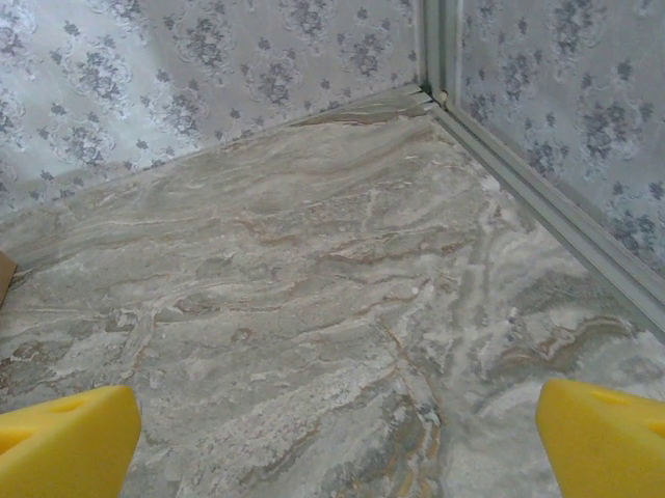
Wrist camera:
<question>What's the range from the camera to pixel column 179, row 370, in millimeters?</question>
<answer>273 mm, roughly.</answer>
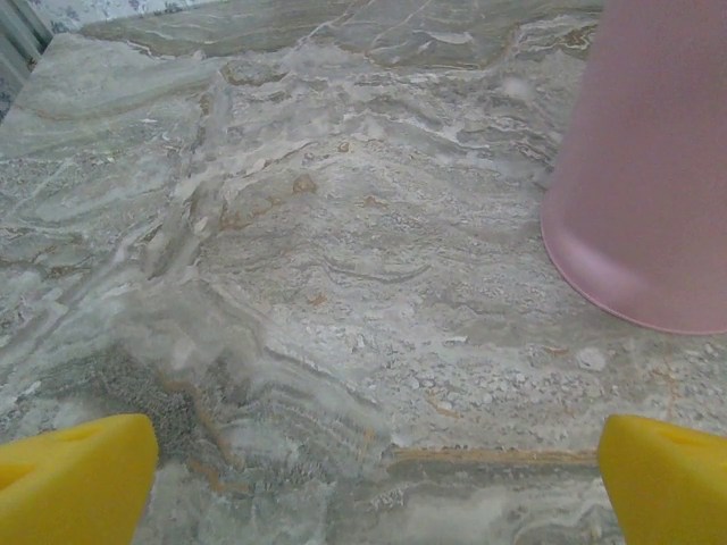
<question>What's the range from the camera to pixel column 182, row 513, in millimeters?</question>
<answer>169 mm, roughly.</answer>
